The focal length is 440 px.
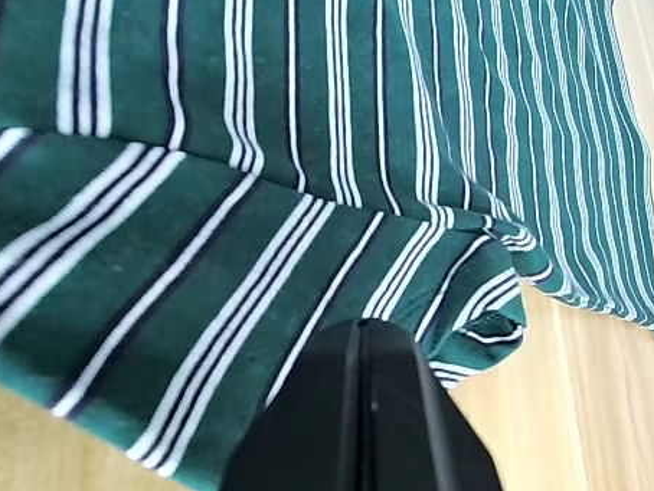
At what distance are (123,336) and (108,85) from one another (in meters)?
0.068

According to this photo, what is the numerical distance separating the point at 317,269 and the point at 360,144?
0.058m

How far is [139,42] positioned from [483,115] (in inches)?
7.20

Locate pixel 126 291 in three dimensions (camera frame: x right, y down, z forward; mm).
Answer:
(-52, 12, 112)

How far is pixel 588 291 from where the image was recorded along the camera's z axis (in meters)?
0.276

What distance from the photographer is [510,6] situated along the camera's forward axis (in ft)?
1.004

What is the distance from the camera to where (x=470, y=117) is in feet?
0.790

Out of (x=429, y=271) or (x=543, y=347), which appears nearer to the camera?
(x=429, y=271)

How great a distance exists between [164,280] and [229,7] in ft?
0.306

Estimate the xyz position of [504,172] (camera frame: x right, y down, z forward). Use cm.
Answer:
(9.8, -4.0, 25.0)

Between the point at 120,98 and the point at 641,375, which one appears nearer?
the point at 120,98

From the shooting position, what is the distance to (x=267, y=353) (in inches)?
4.94

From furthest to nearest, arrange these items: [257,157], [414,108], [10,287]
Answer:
[414,108] > [257,157] > [10,287]

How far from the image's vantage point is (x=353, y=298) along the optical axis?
144 mm

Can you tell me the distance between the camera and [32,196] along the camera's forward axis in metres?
0.105

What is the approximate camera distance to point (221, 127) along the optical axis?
13.9 cm

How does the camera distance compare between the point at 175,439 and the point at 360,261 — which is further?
the point at 360,261

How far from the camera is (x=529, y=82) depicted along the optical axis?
0.300 metres

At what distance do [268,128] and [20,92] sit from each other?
0.068 metres

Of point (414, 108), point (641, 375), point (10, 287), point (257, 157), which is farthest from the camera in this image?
point (641, 375)

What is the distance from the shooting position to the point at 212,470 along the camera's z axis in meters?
0.107

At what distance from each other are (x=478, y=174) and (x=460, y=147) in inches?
0.71

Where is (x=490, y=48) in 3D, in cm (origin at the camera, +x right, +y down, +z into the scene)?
(9.6, -11.5, 27.4)
